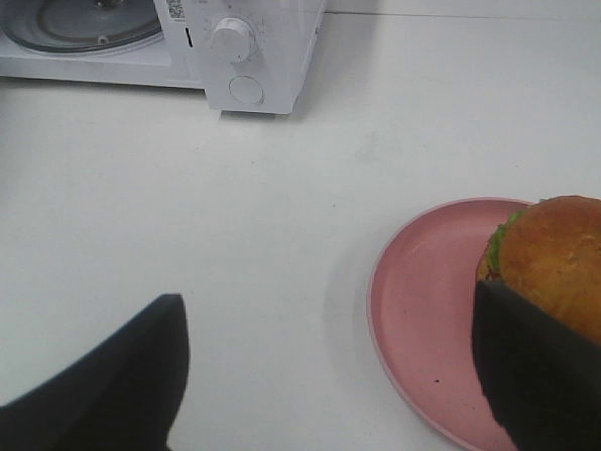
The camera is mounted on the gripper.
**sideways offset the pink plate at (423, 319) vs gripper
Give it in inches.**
Right 3.2in.

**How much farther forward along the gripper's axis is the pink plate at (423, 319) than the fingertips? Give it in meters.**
0.219m.

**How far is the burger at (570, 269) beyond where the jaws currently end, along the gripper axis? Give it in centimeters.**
15.5cm.

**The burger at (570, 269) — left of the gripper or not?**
No.

